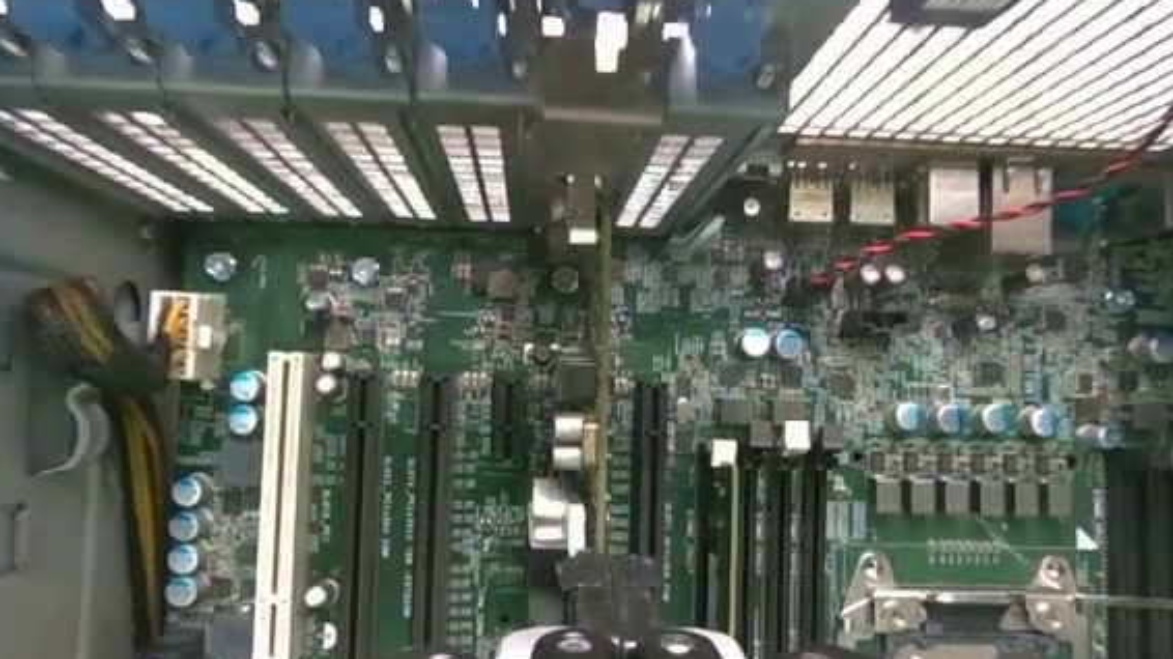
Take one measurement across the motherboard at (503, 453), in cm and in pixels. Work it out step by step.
True span ≈ 27.5 cm
Edges: (178, 450), (1104, 459)
Span in pixels = √((1104 − 178)² + (459 − 450)²) = 926 px
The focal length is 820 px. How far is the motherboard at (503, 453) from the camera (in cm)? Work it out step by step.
Depth = focal length × true span ÷ span in pixels = 820 × 27.5 ÷ 926 = 24.4 cm
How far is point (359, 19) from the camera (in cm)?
12.3
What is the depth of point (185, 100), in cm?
13.7
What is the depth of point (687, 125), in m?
0.14
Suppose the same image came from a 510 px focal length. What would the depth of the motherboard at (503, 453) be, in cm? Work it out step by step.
Depth = focal length × true span ÷ span in pixels = 510 × 27.5 ÷ 926 = 15.1 cm
